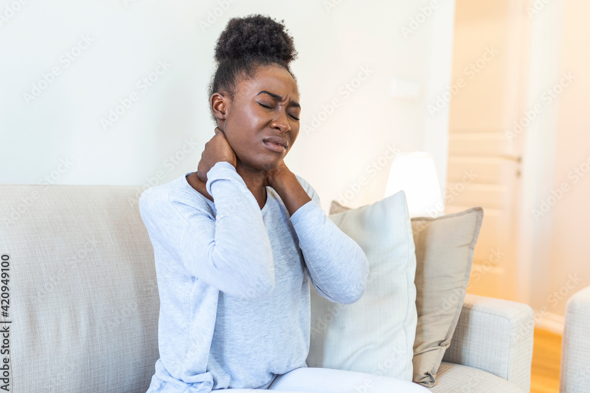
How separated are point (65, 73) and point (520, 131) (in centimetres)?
277

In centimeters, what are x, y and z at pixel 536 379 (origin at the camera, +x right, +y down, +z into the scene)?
(112, 85, 229)

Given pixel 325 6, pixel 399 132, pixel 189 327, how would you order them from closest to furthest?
pixel 189 327 → pixel 325 6 → pixel 399 132

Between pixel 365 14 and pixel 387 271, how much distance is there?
132 cm

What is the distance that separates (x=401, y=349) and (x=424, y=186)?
0.94 metres

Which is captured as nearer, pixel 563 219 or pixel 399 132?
pixel 399 132

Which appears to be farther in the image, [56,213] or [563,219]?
[563,219]

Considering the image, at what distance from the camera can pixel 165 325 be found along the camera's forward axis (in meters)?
0.88

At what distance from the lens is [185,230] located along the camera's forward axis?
2.64ft

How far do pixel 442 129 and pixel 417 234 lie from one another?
135 cm

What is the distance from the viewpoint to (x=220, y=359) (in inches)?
34.3

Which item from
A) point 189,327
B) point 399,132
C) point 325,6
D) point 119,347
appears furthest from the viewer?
point 399,132

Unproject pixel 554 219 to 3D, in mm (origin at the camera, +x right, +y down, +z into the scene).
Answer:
(1594, 140, 3036)

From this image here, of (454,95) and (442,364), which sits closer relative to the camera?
(442,364)

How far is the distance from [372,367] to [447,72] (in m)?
1.82

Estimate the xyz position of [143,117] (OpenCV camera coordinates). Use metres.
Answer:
(-0.42, -0.22, 1.36)

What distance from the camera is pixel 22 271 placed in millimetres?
911

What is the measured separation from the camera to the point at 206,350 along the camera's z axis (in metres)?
0.82

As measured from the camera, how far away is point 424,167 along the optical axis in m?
1.94

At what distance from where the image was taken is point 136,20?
133 centimetres

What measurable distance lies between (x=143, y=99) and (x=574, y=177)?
2612 mm

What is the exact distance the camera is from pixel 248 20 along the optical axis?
3.14 ft

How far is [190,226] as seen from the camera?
2.64 ft
